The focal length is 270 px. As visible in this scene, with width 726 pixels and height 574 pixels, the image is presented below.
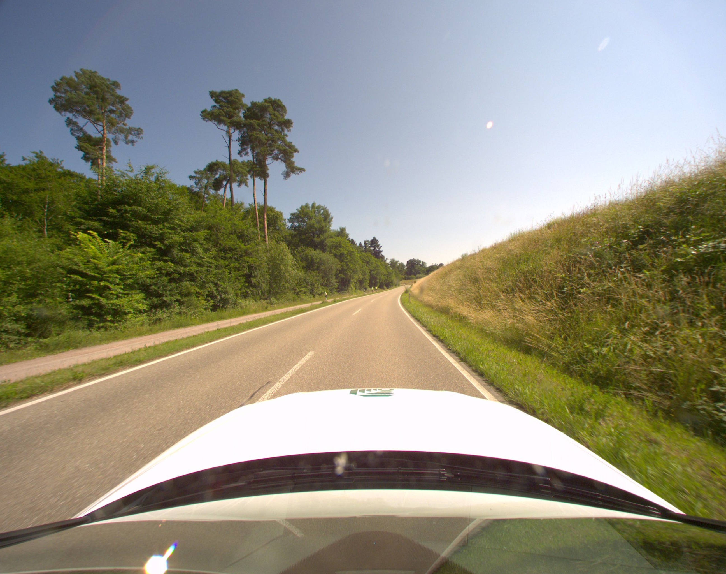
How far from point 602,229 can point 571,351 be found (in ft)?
17.1

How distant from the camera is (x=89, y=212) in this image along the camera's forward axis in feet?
52.7

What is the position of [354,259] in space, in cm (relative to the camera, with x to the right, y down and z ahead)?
(-294, -556, 5910)

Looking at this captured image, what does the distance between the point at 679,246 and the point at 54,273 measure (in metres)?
20.1

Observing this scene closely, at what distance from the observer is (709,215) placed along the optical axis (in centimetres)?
625

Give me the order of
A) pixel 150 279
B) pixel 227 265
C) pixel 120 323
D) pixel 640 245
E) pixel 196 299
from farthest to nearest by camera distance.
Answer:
pixel 227 265 > pixel 196 299 > pixel 150 279 > pixel 120 323 > pixel 640 245

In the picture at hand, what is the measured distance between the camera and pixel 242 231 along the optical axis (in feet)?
81.1

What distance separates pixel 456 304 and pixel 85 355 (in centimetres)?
1510

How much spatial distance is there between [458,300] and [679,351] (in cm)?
1168

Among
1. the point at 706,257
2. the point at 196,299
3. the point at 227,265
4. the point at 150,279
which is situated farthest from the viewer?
the point at 227,265

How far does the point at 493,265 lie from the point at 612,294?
34.3 ft

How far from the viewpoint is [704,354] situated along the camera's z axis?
11.5ft

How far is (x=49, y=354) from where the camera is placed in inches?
364

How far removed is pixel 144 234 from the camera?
1708 cm

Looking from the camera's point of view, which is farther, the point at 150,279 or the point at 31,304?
the point at 150,279

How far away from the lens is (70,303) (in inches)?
482

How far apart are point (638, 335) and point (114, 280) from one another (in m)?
18.9

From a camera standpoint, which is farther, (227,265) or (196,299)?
(227,265)

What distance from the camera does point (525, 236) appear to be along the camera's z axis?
54.0ft

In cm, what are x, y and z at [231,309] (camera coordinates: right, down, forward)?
(-1059, 186, 2104)

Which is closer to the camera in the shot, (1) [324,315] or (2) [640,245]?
(2) [640,245]

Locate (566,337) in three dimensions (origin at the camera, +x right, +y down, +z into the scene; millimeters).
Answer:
(4438, 1159, 6076)

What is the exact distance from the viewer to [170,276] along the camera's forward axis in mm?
16482
